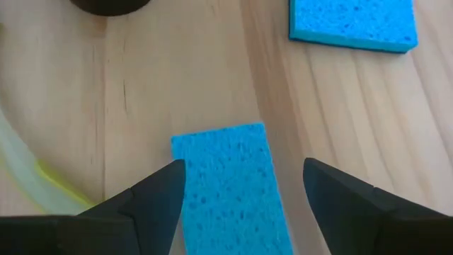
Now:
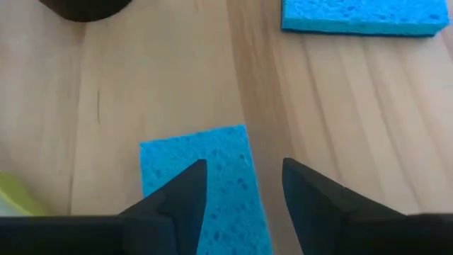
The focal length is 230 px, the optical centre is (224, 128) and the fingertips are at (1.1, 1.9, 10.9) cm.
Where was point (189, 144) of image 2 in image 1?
[216, 138]
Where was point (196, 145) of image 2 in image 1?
[222, 139]
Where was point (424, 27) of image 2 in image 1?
[400, 46]
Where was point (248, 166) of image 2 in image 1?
[267, 157]
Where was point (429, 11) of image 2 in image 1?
[404, 33]
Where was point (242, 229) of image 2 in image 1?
[263, 210]
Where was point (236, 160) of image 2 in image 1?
[257, 152]
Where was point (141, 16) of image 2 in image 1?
[162, 15]
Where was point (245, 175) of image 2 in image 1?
[265, 165]
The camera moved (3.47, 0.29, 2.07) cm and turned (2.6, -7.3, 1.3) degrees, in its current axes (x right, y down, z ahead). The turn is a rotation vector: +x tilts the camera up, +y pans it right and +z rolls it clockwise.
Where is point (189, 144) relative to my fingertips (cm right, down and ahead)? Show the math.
Match in image 1: (216, 138)
Lens distortion: small
Corrected for the turn = (216, 138) rotated by (-2.6, 7.3, -1.3) degrees = (246, 148)
Shift in x = 246 - 189 = 57 px
Pixels from centre = 246 - 224 = 22 px
Depth = (focal length * move right - pixels from centre * move ahead) / shift = (230 * 3.47 - 22 * 2.07) / 57 = (798.1 - 45.54) / 57 = 752.56 / 57 = 13.2 cm
Right of the camera = (x - centre x) * depth / focal length = (189 - 224) * 13.2 / 230 = -2.0 cm
Down from the camera = (y - centre y) * depth / focal length = (144 - 128) * 13.2 / 230 = 0.9 cm
From the fingertips = (right, down, depth) - fingertips = (-2.0, 0.9, 13.2) - (1.1, 1.9, 10.9) = (-3.1, -1.0, 2.3) cm
Between the fingers? no
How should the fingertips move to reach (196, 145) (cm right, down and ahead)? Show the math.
Match in image 1: (222, 139)
Lens distortion: small
Corrected for the turn = (222, 139) rotated by (-2.6, 7.3, -1.3) degrees = (252, 149)
Shift in x = 252 - 196 = 56 px
Pixels from centre = 252 - 224 = 28 px
Depth = (focal length * move right - pixels from centre * move ahead) / shift = (230 * 3.47 - 28 * 2.07) / 56 = (798.1 - 57.96) / 56 = 740.14 / 56 = 13.2 cm
Right of the camera = (x - centre x) * depth / focal length = (196 - 224) * 13.2 / 230 = -1.6 cm
Down from the camera = (y - centre y) * depth / focal length = (145 - 128) * 13.2 / 230 = 1.0 cm
From the fingertips = (right, down, depth) - fingertips = (-1.6, 1.0, 13.2) - (1.1, 1.9, 10.9) = (-2.7, -0.9, 2.3) cm
Between the fingers? no
